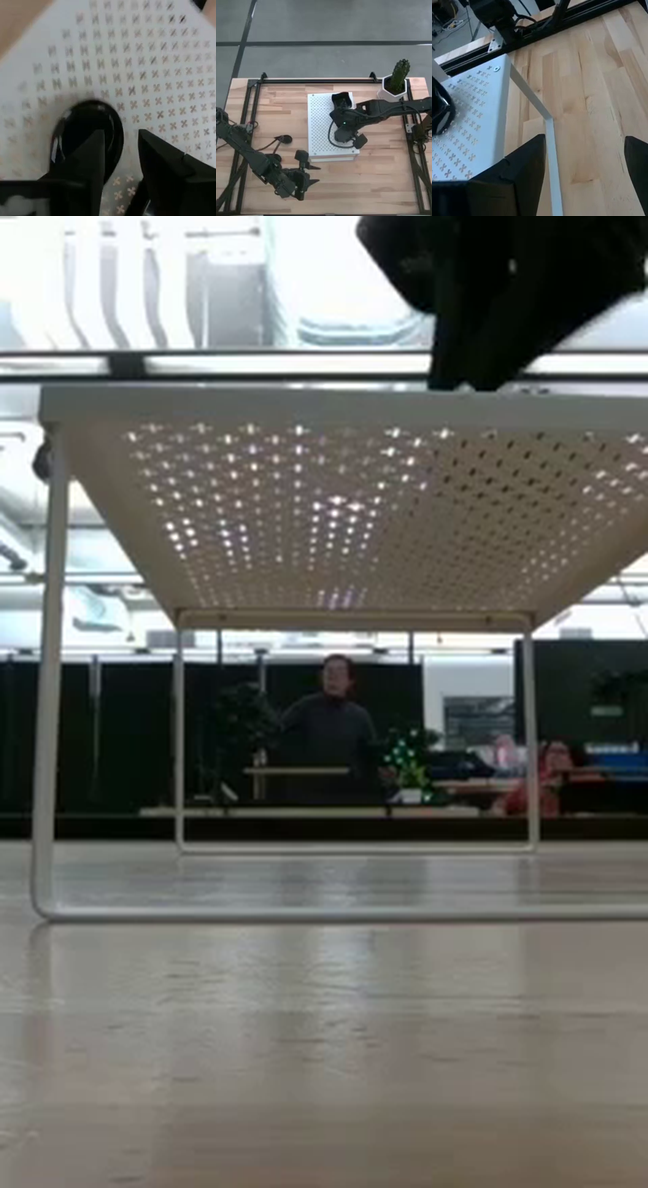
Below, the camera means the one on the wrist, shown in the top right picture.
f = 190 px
> Looking at this photo, what's the depth of the point at 606,43?
(1) 0.428 m
(2) 0.091 m
(3) 0.042 m
(4) 0.197 m
1
> Looking at this photo, what's the depth of the teardrop plate at 432,108?
(1) 0.414 m
(2) 0.229 m
2
> Looking at this photo, what's the depth of the point at 447,29?
(1) 2.038 m
(2) 0.467 m
(3) 4.257 m
(4) 0.976 m
3
> Looking at this photo, what's the depth of the point at 468,41?
(1) 1.568 m
(2) 3.375 m
(3) 0.728 m
(4) 7.266 m
2
> Looking at this photo, what's the depth of the point at 589,50?
(1) 0.821 m
(2) 0.437 m
2
> Looking at this photo, what's the depth of the point at 483,161?
(1) 1.165 m
(2) 0.613 m
(3) 0.170 m
(4) 0.323 m
3
> From where the camera sits, does the point at 472,9 lie nearer than the point at 589,56?
(1) Yes
(2) No
2
> What is the direct line distance between the point at 472,9 and the teardrop plate at 432,108?
(1) 0.362 m
(2) 0.522 m
1
